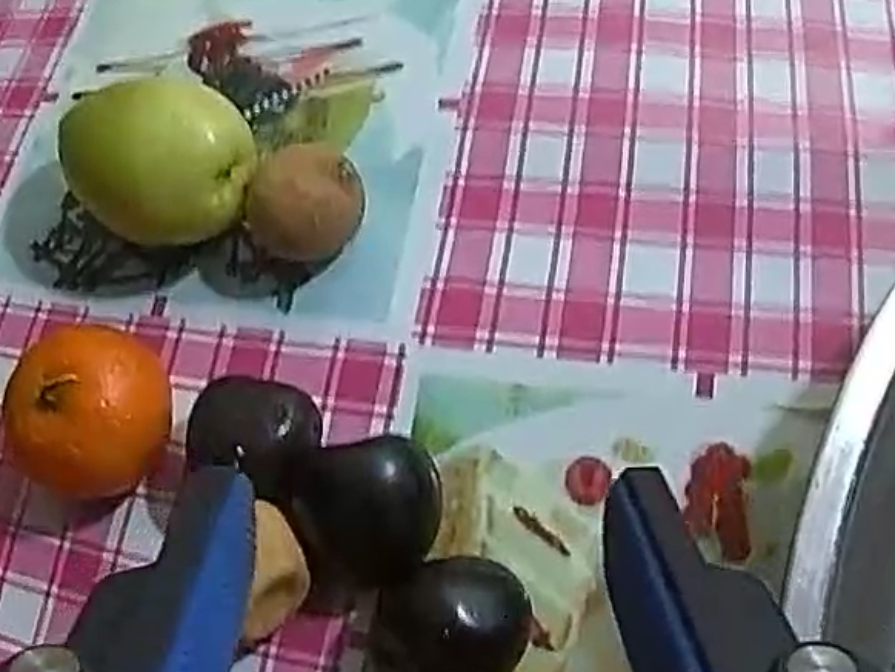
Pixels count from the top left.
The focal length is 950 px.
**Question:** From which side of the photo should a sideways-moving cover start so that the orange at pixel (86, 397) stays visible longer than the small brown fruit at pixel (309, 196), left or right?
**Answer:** Right

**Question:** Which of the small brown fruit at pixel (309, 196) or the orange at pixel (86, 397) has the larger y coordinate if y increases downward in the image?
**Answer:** The orange

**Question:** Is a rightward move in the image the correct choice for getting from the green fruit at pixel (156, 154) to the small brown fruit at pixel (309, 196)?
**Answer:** Yes

